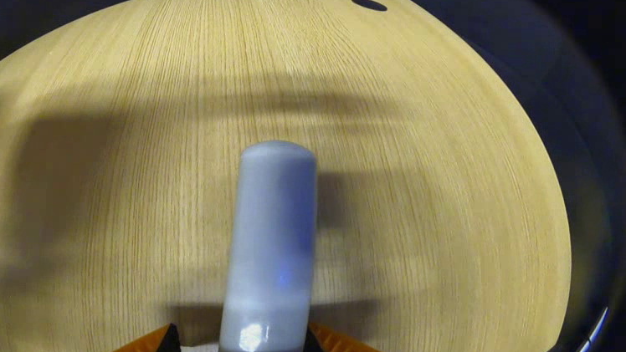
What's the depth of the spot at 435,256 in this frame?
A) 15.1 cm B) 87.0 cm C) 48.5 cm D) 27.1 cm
A

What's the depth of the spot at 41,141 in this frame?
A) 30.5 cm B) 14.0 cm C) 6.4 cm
B

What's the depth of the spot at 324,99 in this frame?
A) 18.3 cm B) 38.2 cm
A

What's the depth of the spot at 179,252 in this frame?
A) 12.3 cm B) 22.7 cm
A

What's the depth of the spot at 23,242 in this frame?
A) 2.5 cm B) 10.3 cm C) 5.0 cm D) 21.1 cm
B

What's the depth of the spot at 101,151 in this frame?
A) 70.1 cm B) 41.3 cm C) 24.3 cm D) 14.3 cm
D

